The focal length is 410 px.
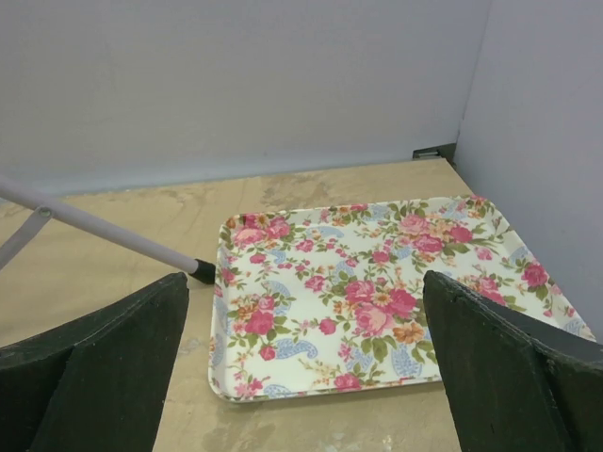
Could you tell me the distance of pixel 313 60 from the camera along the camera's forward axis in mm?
484

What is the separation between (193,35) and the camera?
448 millimetres

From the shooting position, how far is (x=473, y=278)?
37.8 centimetres

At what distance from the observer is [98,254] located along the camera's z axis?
16.77 inches

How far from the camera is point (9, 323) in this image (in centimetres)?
35.9

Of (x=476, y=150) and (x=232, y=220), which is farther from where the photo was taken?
(x=476, y=150)

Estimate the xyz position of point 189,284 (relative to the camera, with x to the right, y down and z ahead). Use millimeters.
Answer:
(-105, 56, 387)

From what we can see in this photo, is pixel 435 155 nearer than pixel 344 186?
No

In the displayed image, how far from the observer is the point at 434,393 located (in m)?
0.296

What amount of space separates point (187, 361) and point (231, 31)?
34.6 centimetres

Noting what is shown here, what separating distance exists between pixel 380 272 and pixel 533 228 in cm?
18.6

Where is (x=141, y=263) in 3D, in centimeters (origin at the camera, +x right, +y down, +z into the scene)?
(-16.1, 3.8, 41.4)

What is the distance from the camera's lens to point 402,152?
0.581m

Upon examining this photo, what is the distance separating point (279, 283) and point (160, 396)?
0.258m

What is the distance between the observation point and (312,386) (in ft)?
0.987

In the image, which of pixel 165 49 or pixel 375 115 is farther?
pixel 375 115

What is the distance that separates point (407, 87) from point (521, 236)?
0.230 m

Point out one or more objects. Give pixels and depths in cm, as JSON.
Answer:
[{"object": "floral tray", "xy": [351, 292], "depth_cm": 36.8}]
